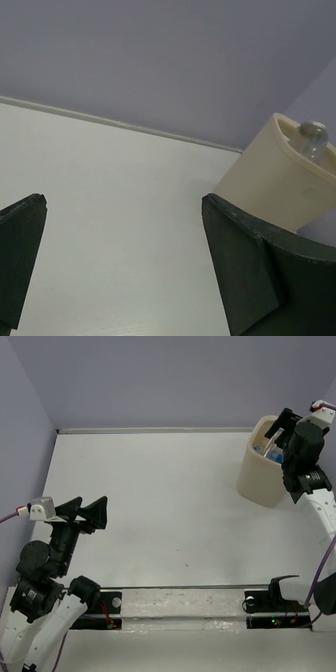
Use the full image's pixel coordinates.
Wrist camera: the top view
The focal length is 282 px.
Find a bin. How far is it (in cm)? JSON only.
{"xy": [277, 185], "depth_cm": 57.9}
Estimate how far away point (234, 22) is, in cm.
71.8
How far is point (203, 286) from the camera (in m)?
0.555
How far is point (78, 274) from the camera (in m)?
0.464
